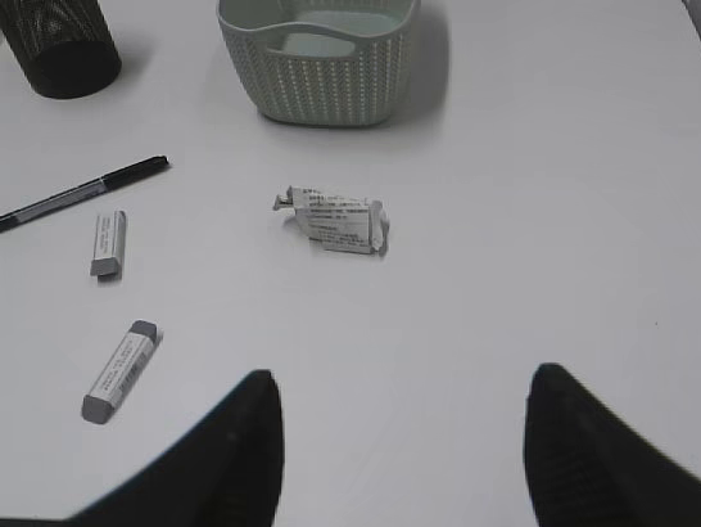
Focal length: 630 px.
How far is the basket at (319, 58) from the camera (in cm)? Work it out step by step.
Actual size ≈ 13.3 cm
Edges: (233, 63), (406, 63)
Apparent size = 406 - 233 = 173 px
Depth = focal length * actual size / apparent size = 630 * 13.3 / 173 = 48.4 cm
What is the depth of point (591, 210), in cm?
47.6
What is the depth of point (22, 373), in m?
0.39
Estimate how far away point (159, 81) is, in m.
0.56
